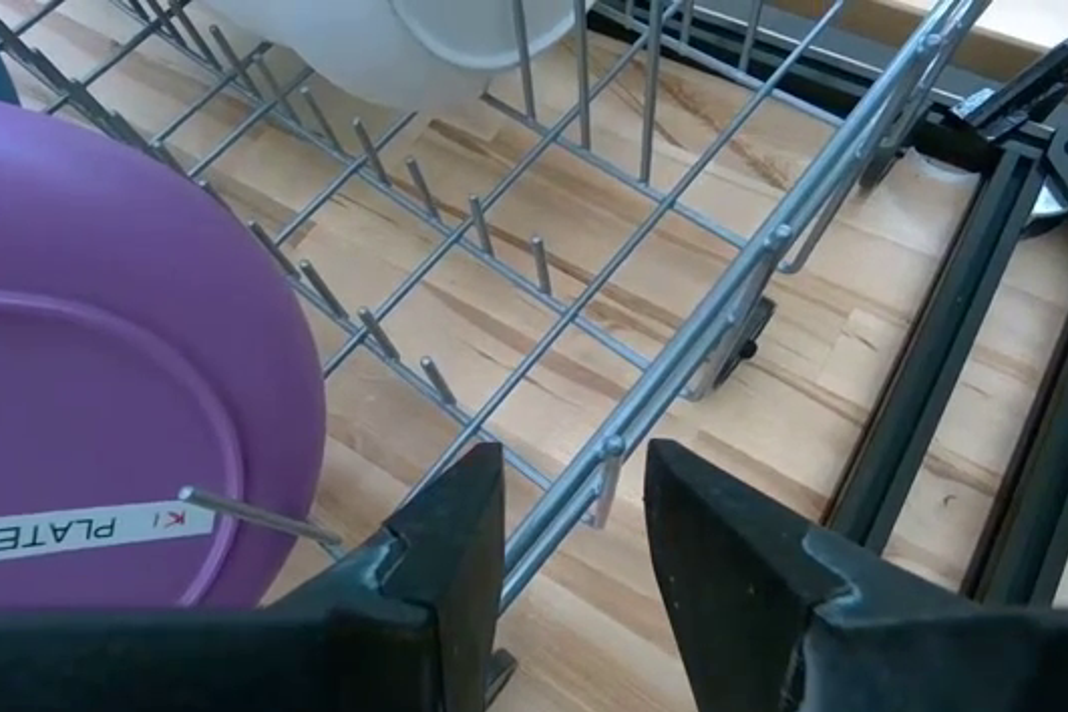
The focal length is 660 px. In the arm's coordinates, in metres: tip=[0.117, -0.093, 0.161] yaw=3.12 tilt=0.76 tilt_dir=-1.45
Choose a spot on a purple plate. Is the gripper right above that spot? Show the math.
Purple plate: pixel (99, 363)
Where the gripper would land: (604, 567)
Error right in the picture: about -0.114 m
Error up in the picture: about 0.034 m
Picture right, in the arm's axes = (cos(yaw), sin(yaw)) = (cos(3.12), sin(3.12)) = (-1.000, 0.022)
Picture up, in the arm's axes = (-sin(yaw), cos(yaw)) = (-0.022, -1.000)
Move = error right * picture right + error up * picture up = -0.114 * (-1.000, 0.022) + 0.034 * (-0.022, -1.000) = (0.113, -0.037) m
Goal = tip + move = (0.117, -0.093) + (0.113, -0.037) = (0.230, -0.130) m
Distance to move = sqrt(0.113^2 + (-0.037)^2) = 0.119 m
Lined up (within 0.02 m)? 0.119 >= 0.02, so no
